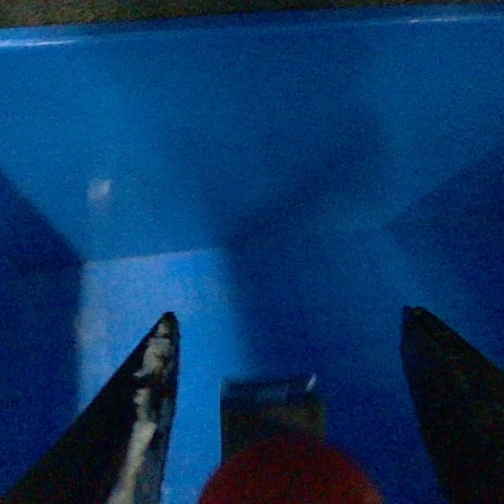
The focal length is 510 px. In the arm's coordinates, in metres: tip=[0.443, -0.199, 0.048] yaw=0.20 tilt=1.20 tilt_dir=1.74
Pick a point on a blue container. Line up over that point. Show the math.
Blue container: pixel (283, 177)
Where the gripper would land: (240, 497)
Gap right in the image ~ 0.025 m
Gap up in the image ~ 0.174 m
Image right, in the arm's axes = (cos(yaw), sin(yaw)) = (cos(0.20), sin(0.20)) = (0.980, 0.199)
Image up, in the arm's axes = (-sin(yaw), cos(yaw)) = (-0.199, 0.980)
Move = gap right * image right + gap up * image up = 0.025 * (0.980, 0.199) + 0.174 * (-0.199, 0.980) = (-0.010, 0.175) m
Goal = tip + move = (0.443, -0.199) + (-0.010, 0.175) = (0.433, -0.024) m
Length of the move = sqrt((-0.010)**2 + 0.175**2) = 0.175 m
Lined up already (within 0.02 m)? 0.175 >= 0.02, so no
